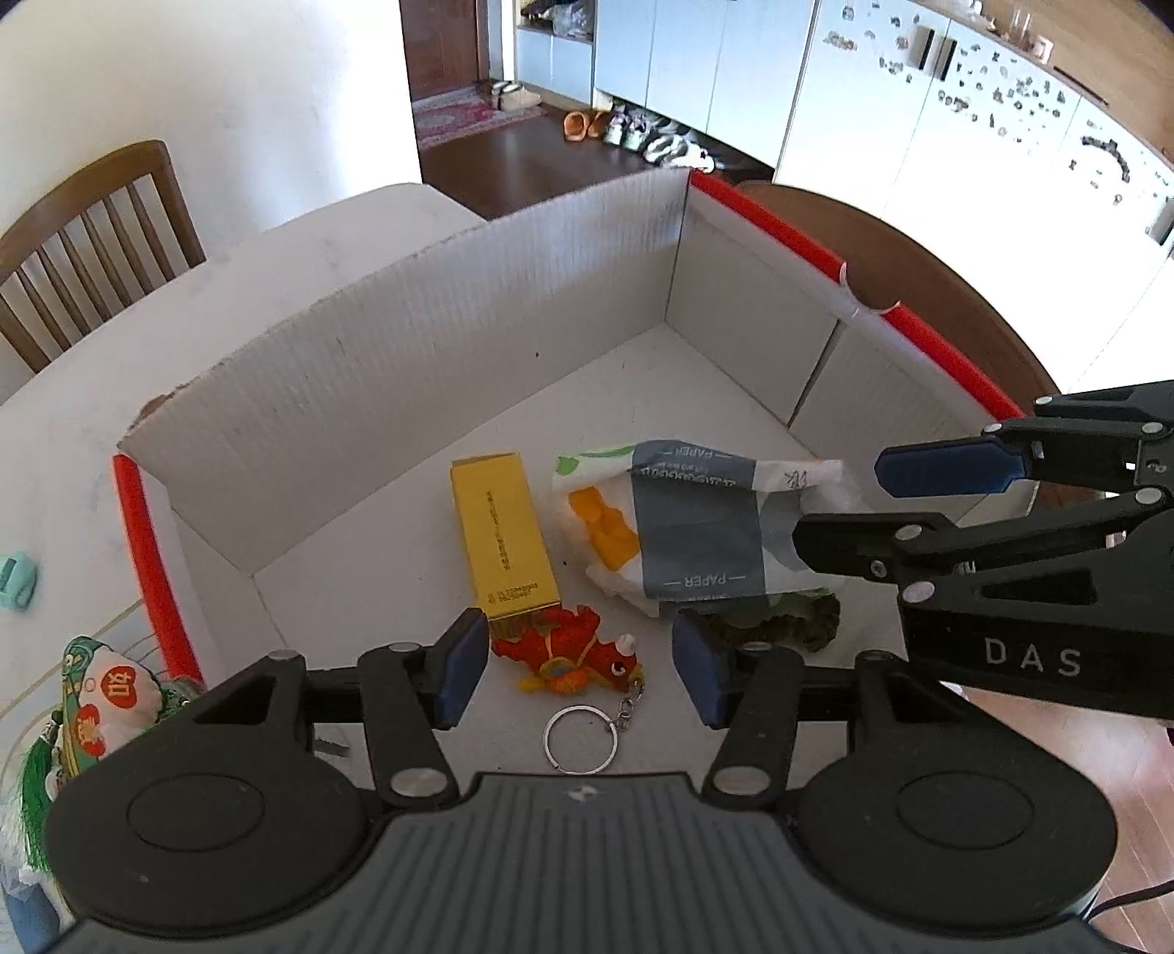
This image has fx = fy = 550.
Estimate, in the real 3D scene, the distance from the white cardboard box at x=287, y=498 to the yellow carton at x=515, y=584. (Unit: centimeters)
11 centimeters

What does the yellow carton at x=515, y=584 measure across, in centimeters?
3 centimeters

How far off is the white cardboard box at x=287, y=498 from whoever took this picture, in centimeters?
22 centimeters

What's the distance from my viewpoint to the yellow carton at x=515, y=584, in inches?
8 inches

